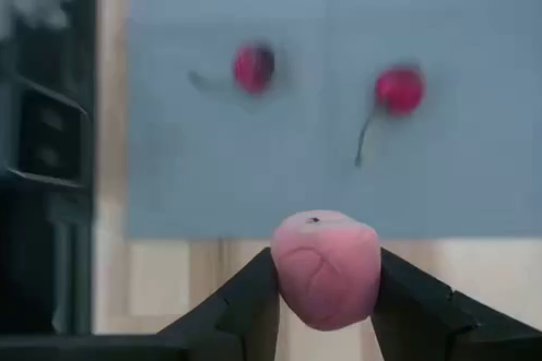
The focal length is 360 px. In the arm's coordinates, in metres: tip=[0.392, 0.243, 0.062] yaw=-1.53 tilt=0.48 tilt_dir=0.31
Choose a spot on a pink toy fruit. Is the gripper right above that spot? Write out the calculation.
Pink toy fruit: at (327, 267)
Where the gripper would land: (322, 258)
Error right in the image ≈ 0.002 m
Error up in the image ≈ -0.001 m
Image right, in the arm's axes = (cos(yaw), sin(yaw)) = (cos(-1.53), sin(-1.53)) = (0.041, -0.999)
Image up, in the arm's axes = (-sin(yaw), cos(yaw)) = (0.999, 0.041)
Move = error right · image right + error up · image up = 0.002 · (0.041, -0.999) + (-0.001) · (0.999, 0.041) = (-0.001, -0.002) m
Goal = tip + move = (0.392, 0.243) + (-0.001, -0.002) = (0.391, 0.241) m
Length of the move = √((-0.001)² + (-0.002)²) = 0.002 m
Lined up (within 0.02 m)? 0.002 < 0.02, so yes
